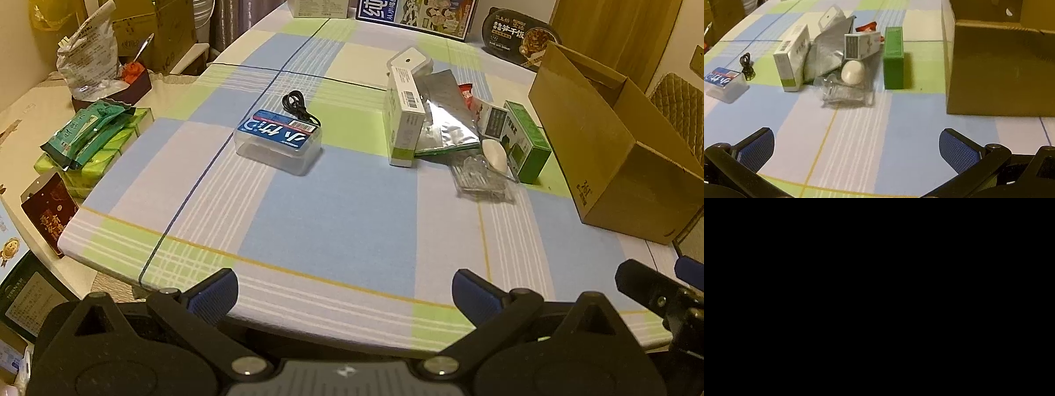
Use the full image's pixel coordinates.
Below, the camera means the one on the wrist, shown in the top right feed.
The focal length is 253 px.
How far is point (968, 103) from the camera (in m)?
0.30
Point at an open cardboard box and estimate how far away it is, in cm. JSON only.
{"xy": [1012, 69], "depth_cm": 25.9}
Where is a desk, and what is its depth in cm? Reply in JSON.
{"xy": [857, 140], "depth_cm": 30.4}
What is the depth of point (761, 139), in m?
0.10
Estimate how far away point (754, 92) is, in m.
0.41
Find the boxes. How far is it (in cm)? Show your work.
Position in the image: (893, 57)
Opposite edges: (882, 57), (904, 57)
Span in pixels = 904 - 882 = 22 px
Physical span ≈ 3.0 cm
Depth = focal length × physical span / span in pixels = 253 × 3.0 / 22 = 34.5 cm
